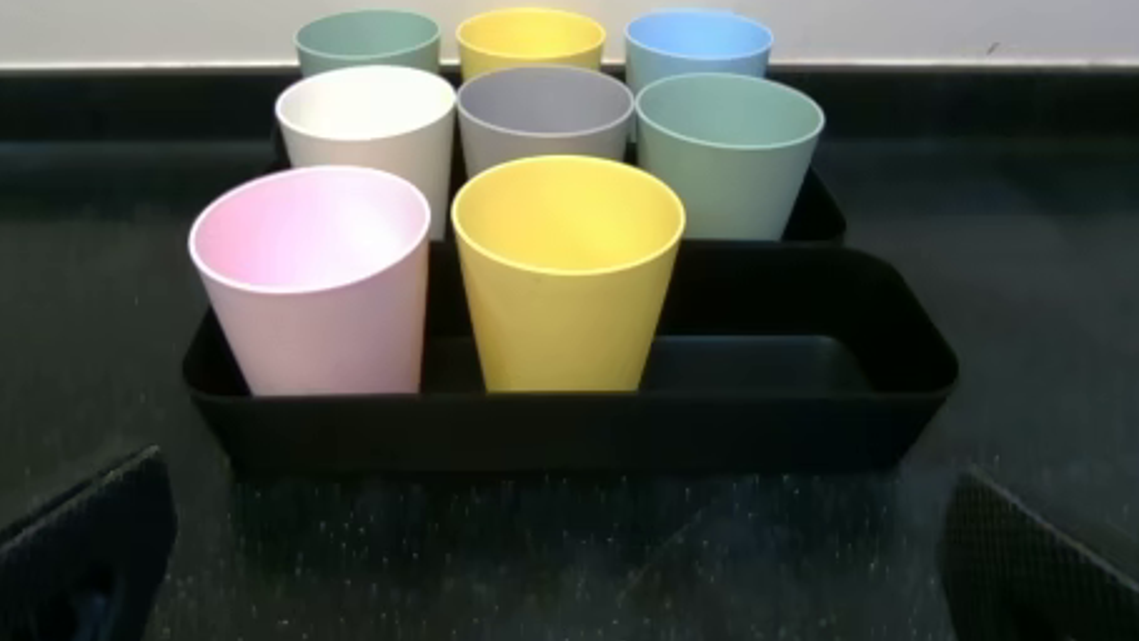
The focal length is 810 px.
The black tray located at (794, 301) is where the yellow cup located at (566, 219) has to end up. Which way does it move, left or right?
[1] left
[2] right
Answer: [2]
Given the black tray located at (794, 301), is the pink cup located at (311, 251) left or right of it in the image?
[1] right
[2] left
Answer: [2]
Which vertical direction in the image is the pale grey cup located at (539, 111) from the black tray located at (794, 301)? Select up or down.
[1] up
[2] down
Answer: [1]
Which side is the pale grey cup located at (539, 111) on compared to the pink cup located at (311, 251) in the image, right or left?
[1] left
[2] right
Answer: [2]
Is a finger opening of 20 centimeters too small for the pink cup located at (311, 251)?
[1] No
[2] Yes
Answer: [1]
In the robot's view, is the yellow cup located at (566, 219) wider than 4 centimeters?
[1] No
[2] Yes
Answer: [2]
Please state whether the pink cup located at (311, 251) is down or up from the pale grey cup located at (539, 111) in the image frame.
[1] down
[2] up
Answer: [1]
